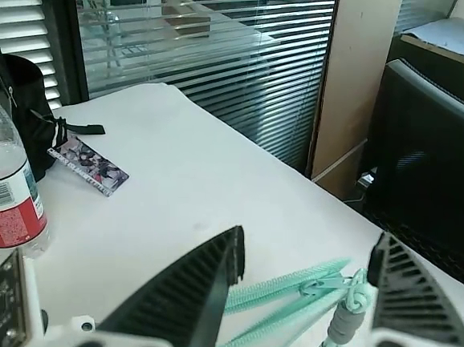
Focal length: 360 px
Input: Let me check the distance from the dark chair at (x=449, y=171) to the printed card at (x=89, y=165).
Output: 0.513m.
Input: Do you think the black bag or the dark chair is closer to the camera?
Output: The black bag.
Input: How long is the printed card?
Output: 0.096m.
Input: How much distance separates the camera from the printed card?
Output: 0.511m.
